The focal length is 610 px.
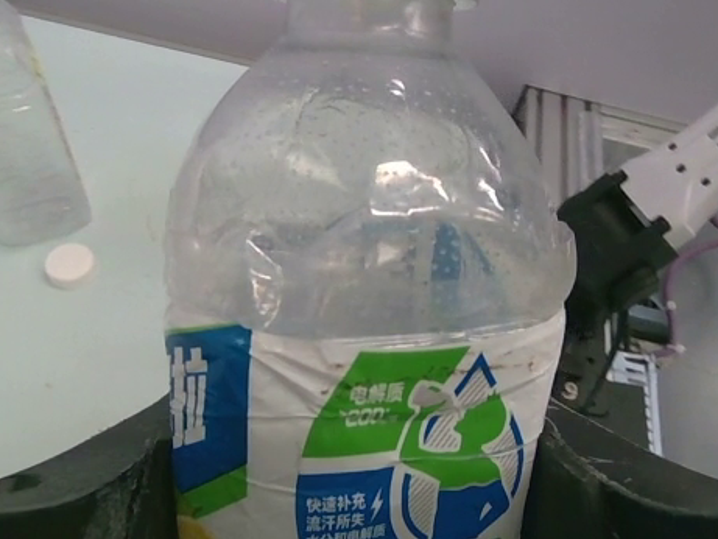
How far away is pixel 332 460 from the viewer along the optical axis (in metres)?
0.08

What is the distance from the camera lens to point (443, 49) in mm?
99

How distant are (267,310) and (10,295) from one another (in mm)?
504

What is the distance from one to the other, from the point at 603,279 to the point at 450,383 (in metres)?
0.39

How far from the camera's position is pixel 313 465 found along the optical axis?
0.08 meters

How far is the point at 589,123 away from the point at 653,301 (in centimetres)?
24.5

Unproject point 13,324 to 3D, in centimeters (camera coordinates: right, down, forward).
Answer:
(-27.7, 4.5, 48.9)

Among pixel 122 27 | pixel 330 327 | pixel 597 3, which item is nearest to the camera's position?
pixel 330 327

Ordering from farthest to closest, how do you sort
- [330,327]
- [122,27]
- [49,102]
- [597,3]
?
[122,27], [597,3], [49,102], [330,327]

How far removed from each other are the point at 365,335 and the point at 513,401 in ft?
0.09

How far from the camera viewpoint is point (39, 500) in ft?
0.22

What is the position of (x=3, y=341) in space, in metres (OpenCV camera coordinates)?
(-0.280, 0.057, 0.480)

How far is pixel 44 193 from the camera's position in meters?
0.50

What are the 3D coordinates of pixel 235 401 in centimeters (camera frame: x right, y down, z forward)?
(-1.7, 1.8, 8.2)

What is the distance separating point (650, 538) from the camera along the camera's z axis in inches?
2.45

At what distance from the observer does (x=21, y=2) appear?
0.78 meters

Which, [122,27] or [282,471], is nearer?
[282,471]

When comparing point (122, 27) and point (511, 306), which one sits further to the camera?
point (122, 27)

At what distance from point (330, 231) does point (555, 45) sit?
0.69 m

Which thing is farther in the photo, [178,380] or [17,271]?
[17,271]

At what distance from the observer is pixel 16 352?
47.5 centimetres

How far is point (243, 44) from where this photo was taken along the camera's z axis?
30.04 inches
